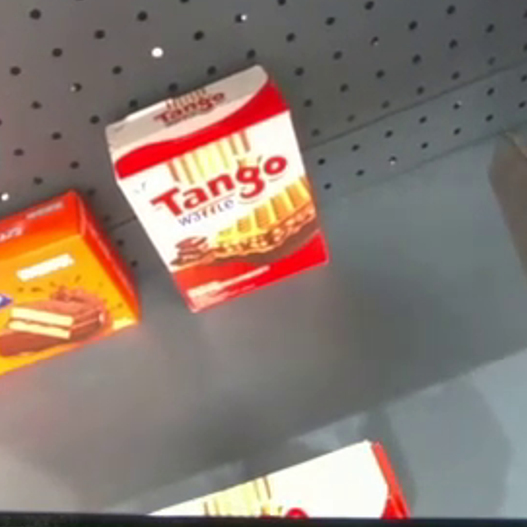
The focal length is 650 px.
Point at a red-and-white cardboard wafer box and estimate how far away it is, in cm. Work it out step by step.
Pixel: (212, 177)
Edge pixels: (140, 222), (299, 160)
Apparent size = sqrt((299 - 140)**2 + (222 - 160)**2) = 171 px
True size ~ 8.7 cm
Depth = focal length * true size / apparent size = 650 * 8.7 / 171 = 33.1 cm
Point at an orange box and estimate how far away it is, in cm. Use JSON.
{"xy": [47, 294], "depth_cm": 35.7}
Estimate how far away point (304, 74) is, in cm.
36.3
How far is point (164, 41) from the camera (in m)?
0.325
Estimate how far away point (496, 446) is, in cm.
30.9
